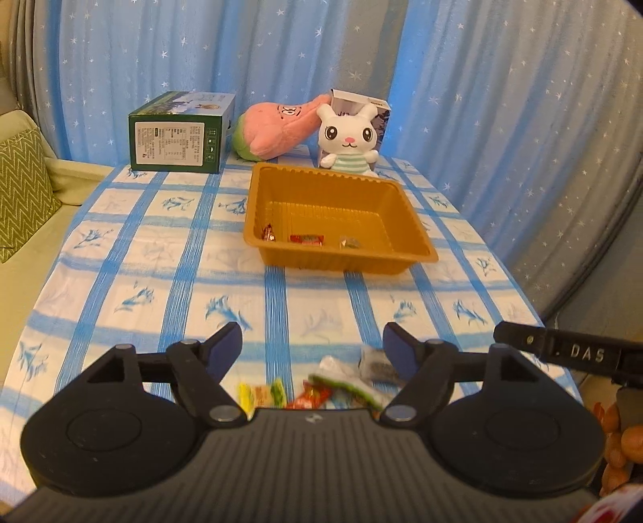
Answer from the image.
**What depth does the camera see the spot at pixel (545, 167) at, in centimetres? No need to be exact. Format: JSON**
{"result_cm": 82}

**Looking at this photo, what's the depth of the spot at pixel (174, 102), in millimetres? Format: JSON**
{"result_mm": 563}

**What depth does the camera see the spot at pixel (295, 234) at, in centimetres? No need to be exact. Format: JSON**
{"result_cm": 46}

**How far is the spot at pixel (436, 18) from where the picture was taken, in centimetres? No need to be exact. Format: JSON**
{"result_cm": 61}

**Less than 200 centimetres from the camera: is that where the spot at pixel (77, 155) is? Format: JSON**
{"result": true}

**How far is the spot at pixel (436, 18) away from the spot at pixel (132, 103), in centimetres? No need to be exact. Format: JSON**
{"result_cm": 105}

